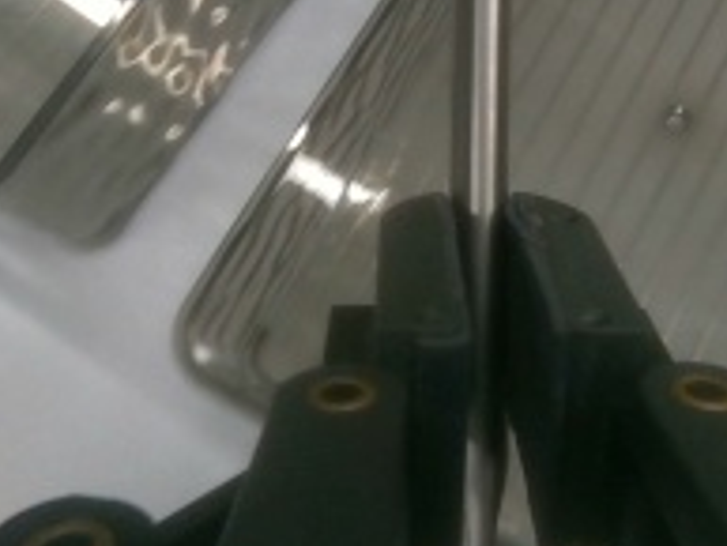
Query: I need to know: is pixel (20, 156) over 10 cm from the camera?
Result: yes
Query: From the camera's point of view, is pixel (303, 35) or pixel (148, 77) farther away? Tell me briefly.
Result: My answer is pixel (303, 35).
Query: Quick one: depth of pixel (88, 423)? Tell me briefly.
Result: Maybe 23.0 cm.
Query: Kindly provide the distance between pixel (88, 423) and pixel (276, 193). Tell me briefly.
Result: Straight line: 10.6 cm.
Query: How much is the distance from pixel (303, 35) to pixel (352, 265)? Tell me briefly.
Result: 7.1 cm
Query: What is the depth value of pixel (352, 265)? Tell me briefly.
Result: 23.3 cm from the camera.
